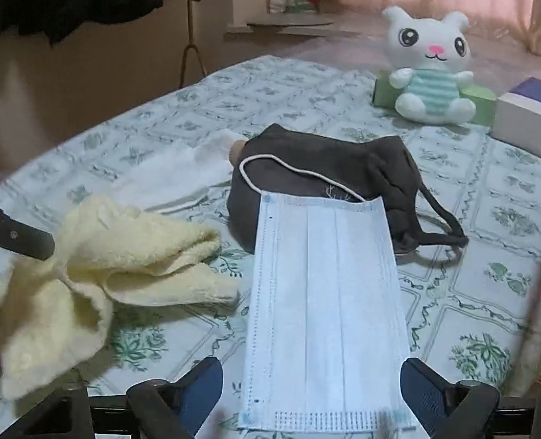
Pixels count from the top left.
The light blue face mask seen at (325, 313) is how far from the dark grey pouch seen at (327, 170)?
12.9 cm.
Work out how much farther the dark grey pouch seen at (327, 170) lies from the camera than the bed seen at (466, 297) does.
7.8 cm.
How much larger is the depth of the white bunny plush seen at (432, 68) than that of the light blue face mask seen at (325, 313)?
22.4 cm.
